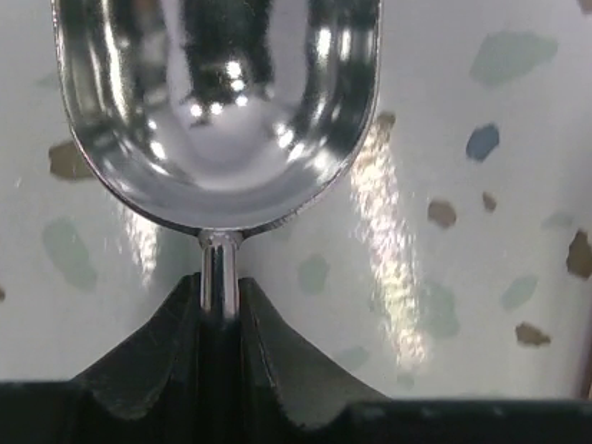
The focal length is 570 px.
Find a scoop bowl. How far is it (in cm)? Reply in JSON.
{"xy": [214, 30], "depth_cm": 11.2}
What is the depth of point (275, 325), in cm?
10.7
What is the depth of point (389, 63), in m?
0.140
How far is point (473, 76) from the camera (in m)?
0.140
